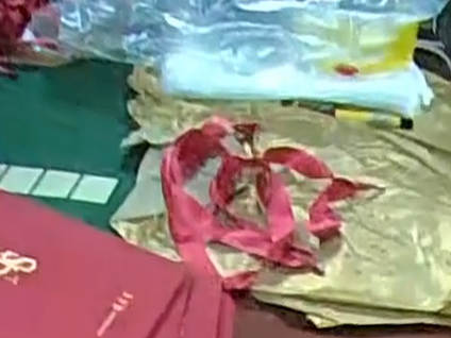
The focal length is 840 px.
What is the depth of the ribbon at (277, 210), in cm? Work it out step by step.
Opposite edges: (165, 148), (337, 235)
True span: about 14.7 cm
Span in pixels = sqrt((337 - 165)^2 + (235 - 148)^2) = 193 px
Depth = focal length * true span / span in pixels = 840 * 14.7 / 193 = 64.0 cm
